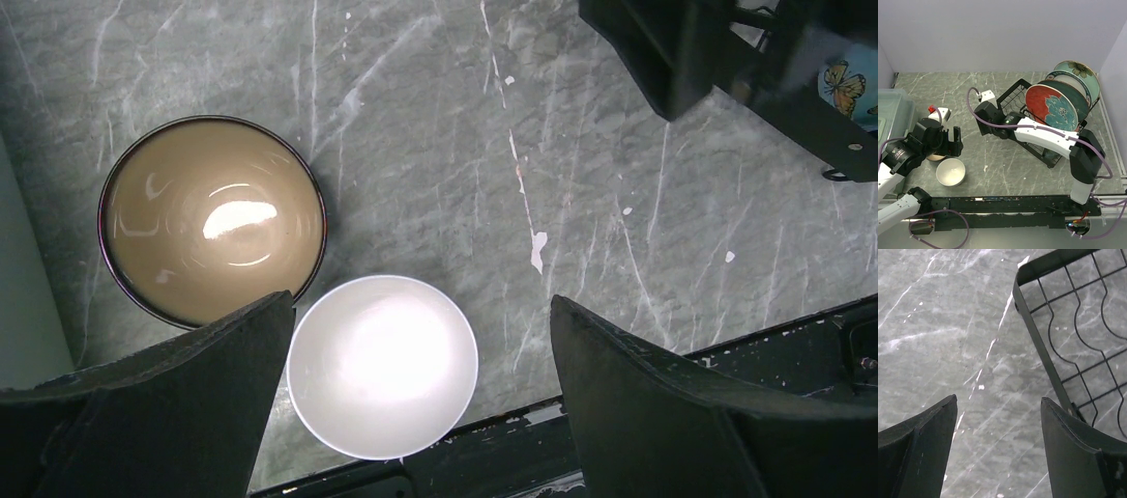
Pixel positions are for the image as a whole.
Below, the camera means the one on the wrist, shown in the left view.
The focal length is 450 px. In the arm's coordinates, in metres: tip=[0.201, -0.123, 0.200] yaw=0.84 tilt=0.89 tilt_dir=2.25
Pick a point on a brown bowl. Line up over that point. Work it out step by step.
Brown bowl: pixel (212, 220)
Where the gripper would land: (388, 276)
Offset right in the image: about -0.115 m
Offset up in the image: about 0.035 m
Image right, in the arm's axes = (cos(yaw), sin(yaw)) = (cos(0.84), sin(0.84)) = (0.667, 0.745)
Image up, in the arm's axes = (-sin(yaw), cos(yaw)) = (-0.745, 0.667)
Move = offset right * image right + offset up * image up = -0.115 * (0.667, 0.745) + 0.035 * (-0.745, 0.667) = (-0.103, -0.062) m
Target = tip + move = (0.201, -0.123) + (-0.103, -0.062) = (0.098, -0.185) m
Distance to move = sqrt((-0.103)^2 + (-0.062)^2) = 0.120 m
Lined up before moving (within 0.02 m)? 0.120 >= 0.02, so no
